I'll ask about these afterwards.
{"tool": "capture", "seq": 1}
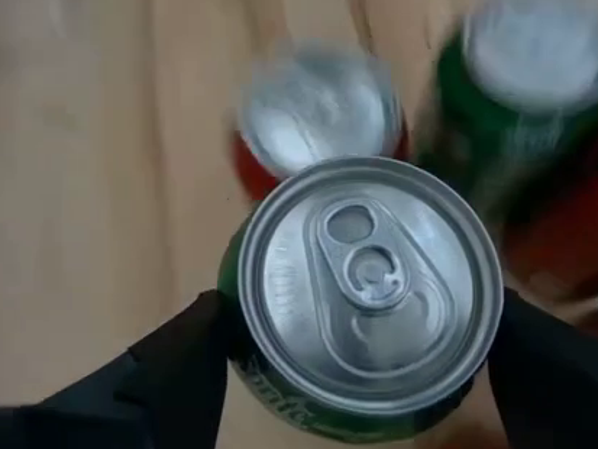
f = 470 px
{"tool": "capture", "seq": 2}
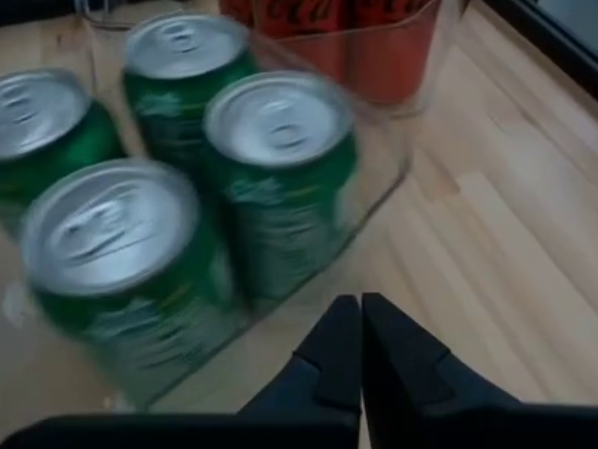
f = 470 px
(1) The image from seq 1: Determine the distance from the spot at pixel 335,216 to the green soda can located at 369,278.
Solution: around 14 millimeters
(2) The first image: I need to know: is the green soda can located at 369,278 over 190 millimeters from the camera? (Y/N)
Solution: N
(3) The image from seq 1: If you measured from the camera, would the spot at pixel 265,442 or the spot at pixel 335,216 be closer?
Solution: the spot at pixel 335,216
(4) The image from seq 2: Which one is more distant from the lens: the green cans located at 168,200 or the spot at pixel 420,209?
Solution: the spot at pixel 420,209
